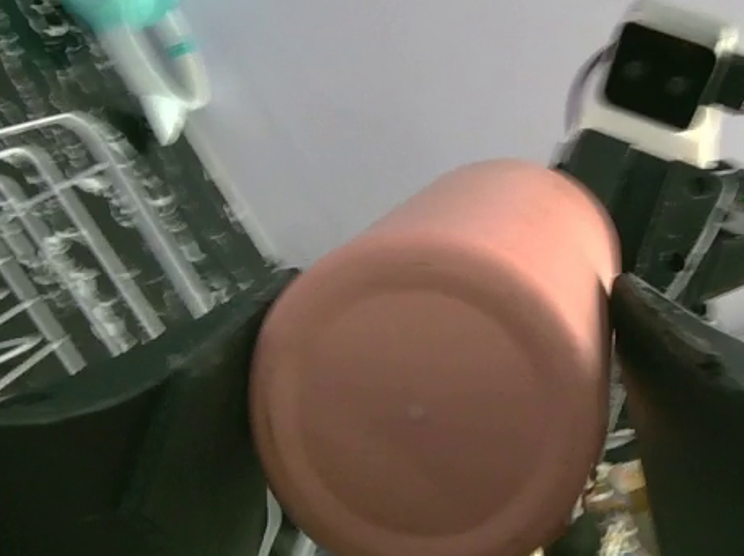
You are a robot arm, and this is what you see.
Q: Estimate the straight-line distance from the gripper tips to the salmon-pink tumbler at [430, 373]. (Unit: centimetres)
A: Roughly 5.0 cm.
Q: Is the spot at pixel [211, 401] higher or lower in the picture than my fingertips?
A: Lower.
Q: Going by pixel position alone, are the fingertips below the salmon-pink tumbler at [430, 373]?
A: No.
